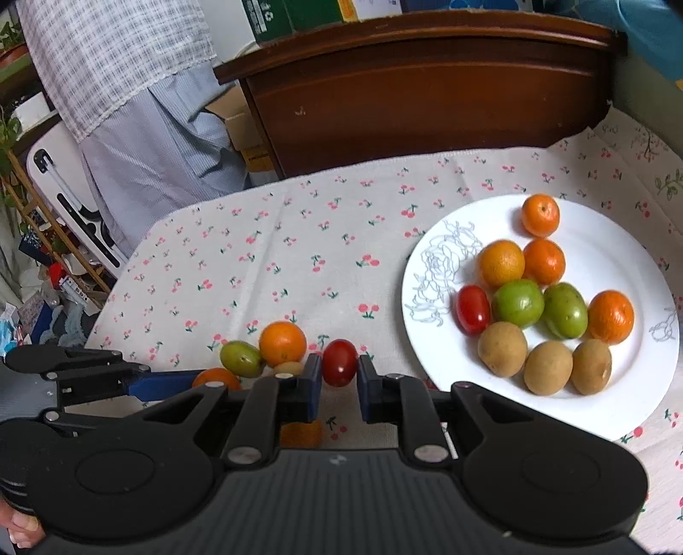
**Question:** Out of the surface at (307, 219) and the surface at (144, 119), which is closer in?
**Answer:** surface at (307, 219)

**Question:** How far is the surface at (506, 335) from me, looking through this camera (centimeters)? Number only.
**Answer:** 14.6

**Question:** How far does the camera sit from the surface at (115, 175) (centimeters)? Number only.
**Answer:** 51.5

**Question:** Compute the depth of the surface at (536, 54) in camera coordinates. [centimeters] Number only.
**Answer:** 21.7

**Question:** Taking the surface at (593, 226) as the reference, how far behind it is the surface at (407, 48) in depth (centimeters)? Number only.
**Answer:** 6.9

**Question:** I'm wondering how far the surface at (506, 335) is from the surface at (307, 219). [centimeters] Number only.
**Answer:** 21.6

